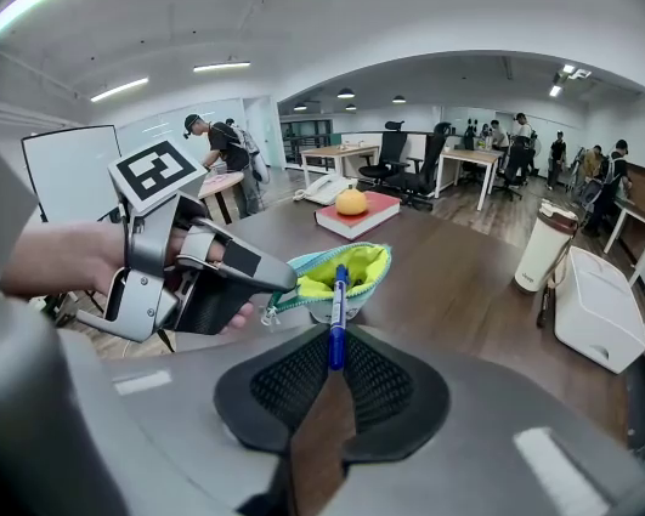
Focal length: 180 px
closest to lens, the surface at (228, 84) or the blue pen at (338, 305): The blue pen at (338, 305)
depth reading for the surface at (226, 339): 310 millimetres
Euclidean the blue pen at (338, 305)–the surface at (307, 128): 6506 millimetres
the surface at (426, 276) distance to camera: 368 millimetres
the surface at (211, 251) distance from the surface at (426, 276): 397 millimetres
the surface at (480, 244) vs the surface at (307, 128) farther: The surface at (307, 128)
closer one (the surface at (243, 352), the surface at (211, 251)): The surface at (243, 352)
